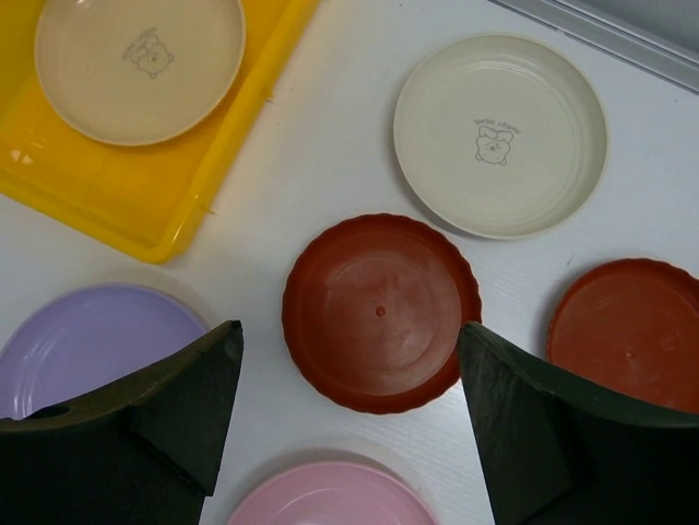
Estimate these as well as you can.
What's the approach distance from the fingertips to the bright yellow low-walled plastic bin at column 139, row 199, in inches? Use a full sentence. Counting only the direction the gripper points, the bright yellow low-walled plastic bin at column 139, row 199 is ahead of the jaw tips by 9.1 inches.
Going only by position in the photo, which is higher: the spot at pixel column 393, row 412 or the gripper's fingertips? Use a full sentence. The gripper's fingertips are higher in the photo.
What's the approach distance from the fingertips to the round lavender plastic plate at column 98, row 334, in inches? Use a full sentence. Counting only the direction the gripper points, the round lavender plastic plate at column 98, row 334 is ahead of the jaw tips by 4.9 inches.
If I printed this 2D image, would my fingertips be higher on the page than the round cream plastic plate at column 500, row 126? No.
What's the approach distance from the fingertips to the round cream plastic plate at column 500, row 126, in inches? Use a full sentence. Counting only the direction the gripper points, the round cream plastic plate at column 500, row 126 is ahead of the jaw tips by 11.5 inches.
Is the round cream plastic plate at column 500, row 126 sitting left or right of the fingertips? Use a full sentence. In this image, the round cream plastic plate at column 500, row 126 sits on the gripper's right.
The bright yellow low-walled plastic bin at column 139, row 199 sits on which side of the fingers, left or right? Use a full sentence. From the hand's current position, the bright yellow low-walled plastic bin at column 139, row 199 is to the left.
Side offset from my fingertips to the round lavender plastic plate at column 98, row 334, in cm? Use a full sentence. Centering the tool tip on the round lavender plastic plate at column 98, row 334 calls for a sideways translation of 22.5 centimetres left.
